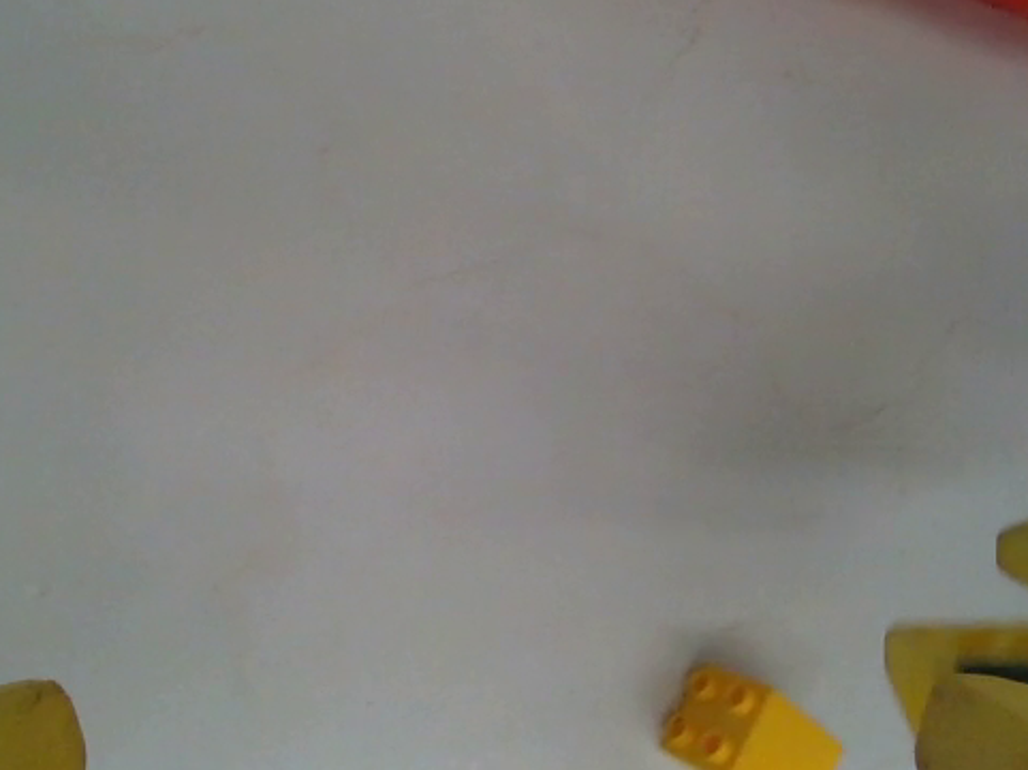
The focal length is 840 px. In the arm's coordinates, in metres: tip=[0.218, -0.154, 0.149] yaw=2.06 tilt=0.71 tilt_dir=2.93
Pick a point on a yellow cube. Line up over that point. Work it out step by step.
Yellow cube: at (736, 730)
Spot straight below the gripper: (239, 584)
Error right in the picture ≈ 0.140 m
Error up in the picture ≈ -0.051 m
Picture right, in the arm's axes = (cos(yaw), sin(yaw)) = (cos(2.06), sin(2.06)) = (-0.470, 0.883)
Picture up, in the arm's axes = (-sin(yaw), cos(yaw)) = (-0.883, -0.470)
Move = error right · picture right + error up · picture up = 0.140 · (-0.470, 0.883) + (-0.051) · (-0.883, -0.470) = (-0.021, 0.148) m
Goal = tip + move = (0.218, -0.154) + (-0.021, 0.148) = (0.197, -0.006) m
Distance to move = √((-0.021)² + 0.148²) = 0.149 m
Lined up before moving (within 0.02 m)? 0.149 ≥ 0.02, so no
